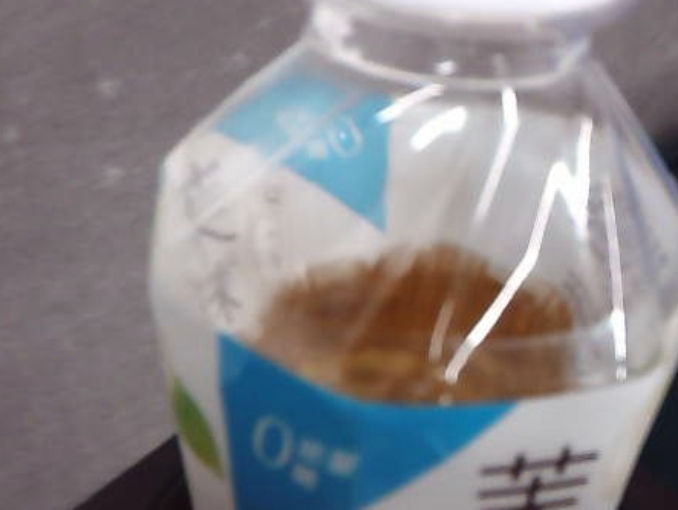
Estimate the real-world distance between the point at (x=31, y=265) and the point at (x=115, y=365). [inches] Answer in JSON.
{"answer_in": 3}
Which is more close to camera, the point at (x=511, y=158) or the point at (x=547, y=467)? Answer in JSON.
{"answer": "point at (x=547, y=467)"}
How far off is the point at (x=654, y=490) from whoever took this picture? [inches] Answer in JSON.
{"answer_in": 3}
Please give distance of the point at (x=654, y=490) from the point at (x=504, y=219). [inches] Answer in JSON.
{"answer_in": 6}
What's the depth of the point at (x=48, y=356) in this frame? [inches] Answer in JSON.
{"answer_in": 13}
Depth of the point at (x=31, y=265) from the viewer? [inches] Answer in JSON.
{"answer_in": 15}
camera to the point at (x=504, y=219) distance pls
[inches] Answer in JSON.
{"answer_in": 10}
